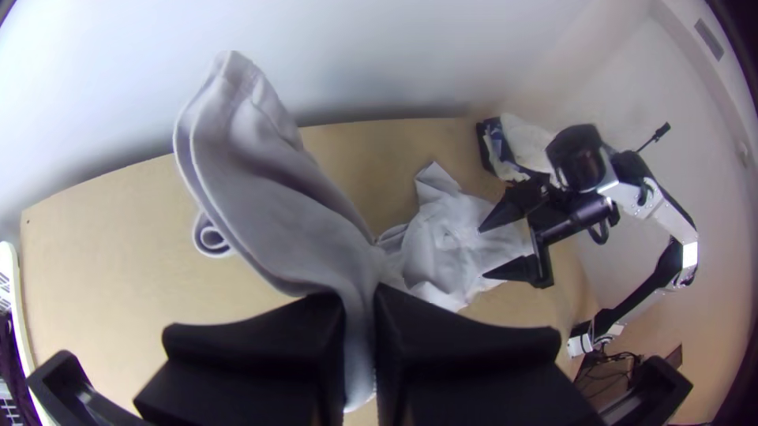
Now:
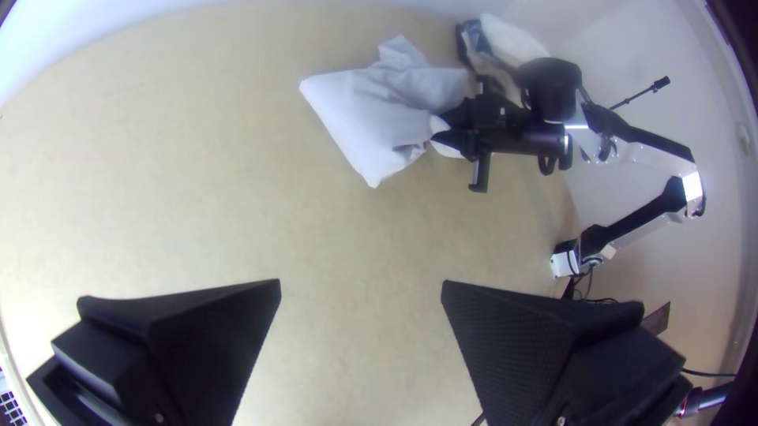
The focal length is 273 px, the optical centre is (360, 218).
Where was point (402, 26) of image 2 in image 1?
[431, 142]
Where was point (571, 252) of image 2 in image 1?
[584, 335]
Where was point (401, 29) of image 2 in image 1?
[432, 152]
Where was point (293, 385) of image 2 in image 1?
out of view
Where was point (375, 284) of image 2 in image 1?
hidden
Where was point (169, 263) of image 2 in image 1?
hidden
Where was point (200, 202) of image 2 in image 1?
hidden
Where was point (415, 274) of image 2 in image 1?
hidden
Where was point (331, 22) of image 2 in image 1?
[370, 153]
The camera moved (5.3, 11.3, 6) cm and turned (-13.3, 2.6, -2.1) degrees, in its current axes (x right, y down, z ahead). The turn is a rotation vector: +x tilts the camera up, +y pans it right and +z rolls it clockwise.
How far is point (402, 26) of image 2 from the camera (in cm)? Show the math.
In image 1: (431, 142)
Lens distortion: too large to triangulate
Depth ≈ 46.1 cm
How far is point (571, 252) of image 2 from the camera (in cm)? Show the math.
In image 1: (584, 335)
Lens distortion: too large to triangulate
Depth ≈ 44.6 cm
